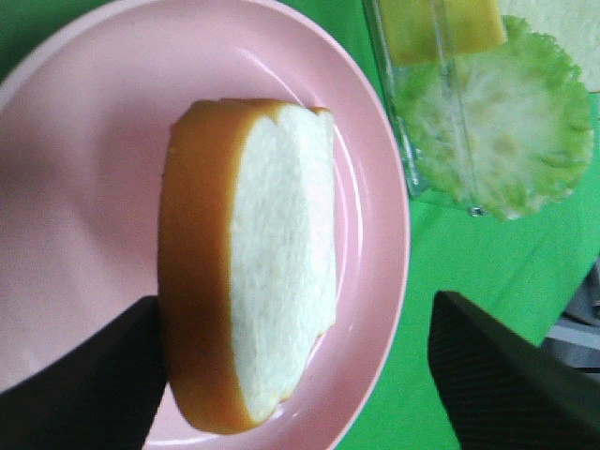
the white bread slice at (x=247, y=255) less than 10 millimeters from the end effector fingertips Nope
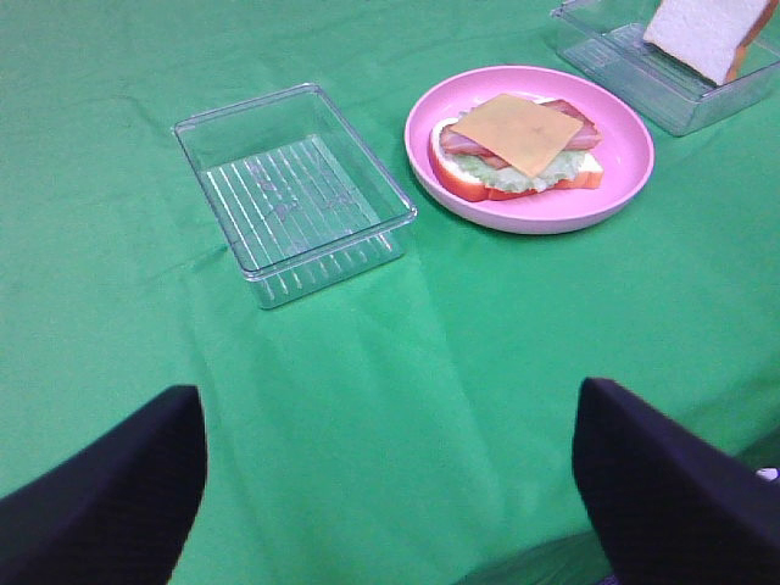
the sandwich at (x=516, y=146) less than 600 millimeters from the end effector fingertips Yep
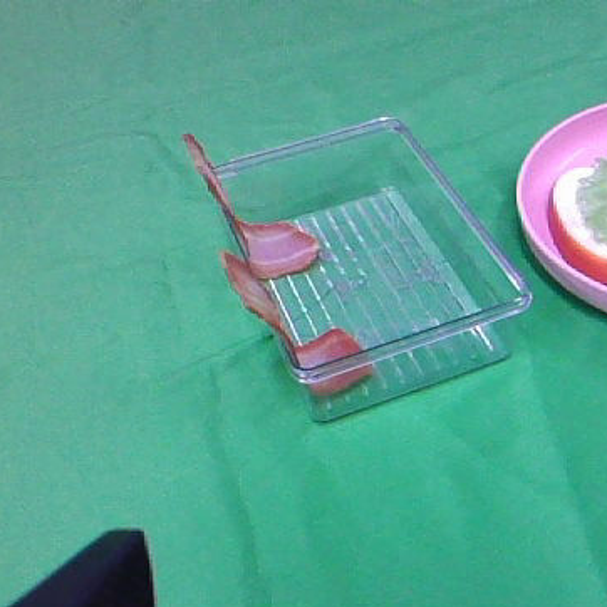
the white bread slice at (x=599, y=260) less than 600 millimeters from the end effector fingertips Yep
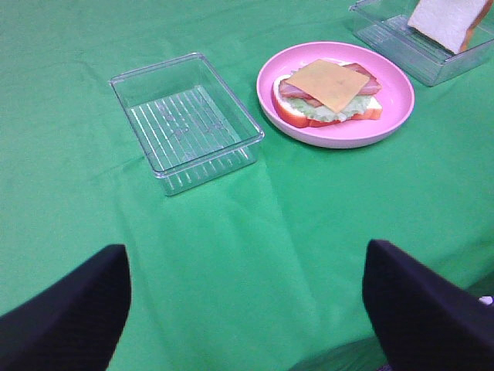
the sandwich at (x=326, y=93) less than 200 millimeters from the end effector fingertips Nope
